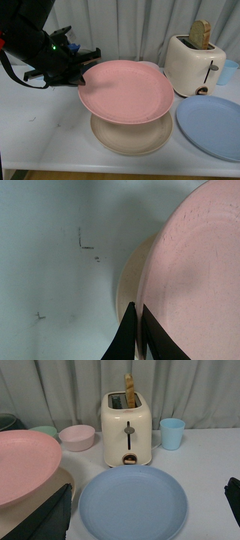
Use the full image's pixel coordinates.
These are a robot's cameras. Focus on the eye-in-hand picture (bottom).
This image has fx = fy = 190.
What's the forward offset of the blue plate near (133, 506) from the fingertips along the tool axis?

In the gripper's forward direction, the gap from the tips to the blue plate near (133, 506) measures 0.207 m.

